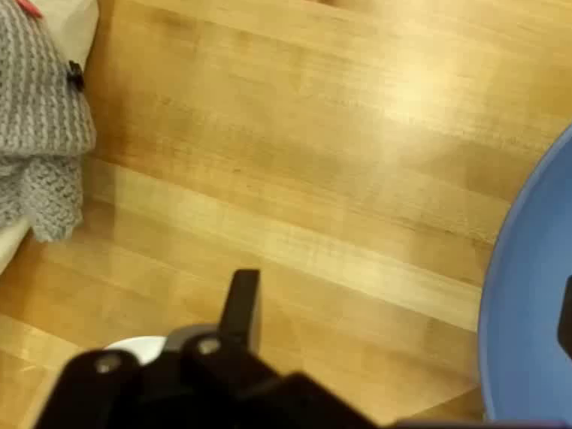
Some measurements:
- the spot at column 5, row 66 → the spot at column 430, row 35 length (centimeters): 22
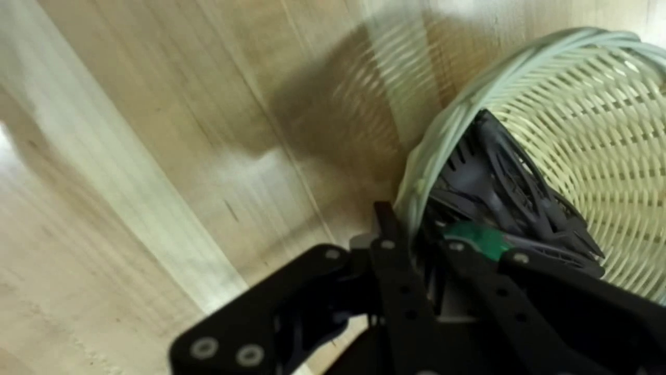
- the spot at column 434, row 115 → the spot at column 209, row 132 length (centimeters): 11
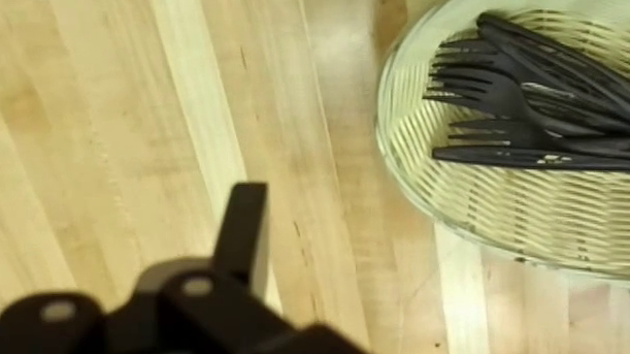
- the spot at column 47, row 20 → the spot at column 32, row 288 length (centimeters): 19
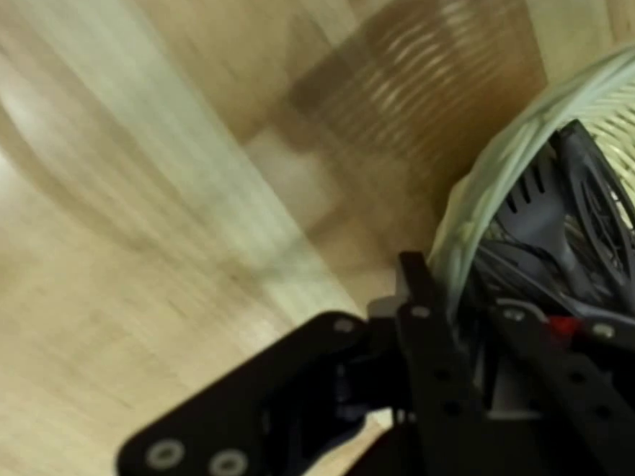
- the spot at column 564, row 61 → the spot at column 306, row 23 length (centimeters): 9
